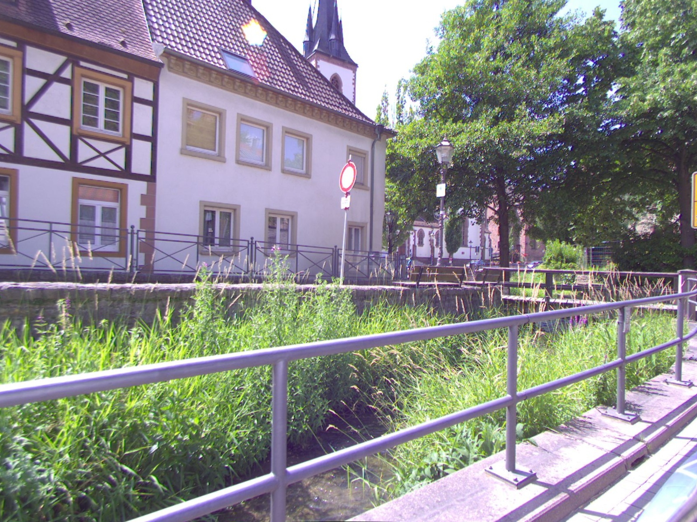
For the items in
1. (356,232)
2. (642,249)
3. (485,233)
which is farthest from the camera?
(485,233)

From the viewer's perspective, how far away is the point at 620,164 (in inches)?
764

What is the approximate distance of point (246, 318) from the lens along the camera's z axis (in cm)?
600

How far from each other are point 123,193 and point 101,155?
1.05m

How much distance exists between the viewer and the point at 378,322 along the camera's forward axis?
281 inches

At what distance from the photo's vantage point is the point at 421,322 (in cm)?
769

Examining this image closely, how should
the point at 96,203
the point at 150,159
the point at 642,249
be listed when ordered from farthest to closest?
the point at 642,249 → the point at 150,159 → the point at 96,203

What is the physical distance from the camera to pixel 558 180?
70.8ft

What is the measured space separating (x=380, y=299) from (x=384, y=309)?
0.27 meters

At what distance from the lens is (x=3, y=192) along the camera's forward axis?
9.94 metres

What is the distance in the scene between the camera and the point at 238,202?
45.4 feet

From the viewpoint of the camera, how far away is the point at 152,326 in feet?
16.8

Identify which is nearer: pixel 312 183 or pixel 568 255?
pixel 312 183

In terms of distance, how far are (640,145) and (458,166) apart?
304 inches

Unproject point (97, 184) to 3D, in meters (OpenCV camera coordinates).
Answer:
(-6.51, -1.90, 11.10)

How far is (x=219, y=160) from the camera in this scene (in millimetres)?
13369

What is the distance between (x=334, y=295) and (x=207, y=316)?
1.93 m

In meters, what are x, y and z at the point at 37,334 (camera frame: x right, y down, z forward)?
(-3.41, 0.78, 4.71)

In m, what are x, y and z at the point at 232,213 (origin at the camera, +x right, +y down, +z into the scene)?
(-3.76, -1.47, 13.92)

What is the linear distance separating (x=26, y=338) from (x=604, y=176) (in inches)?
924

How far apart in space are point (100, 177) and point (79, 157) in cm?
63

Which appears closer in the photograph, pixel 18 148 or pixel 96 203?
pixel 18 148

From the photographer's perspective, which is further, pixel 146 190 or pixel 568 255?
pixel 568 255
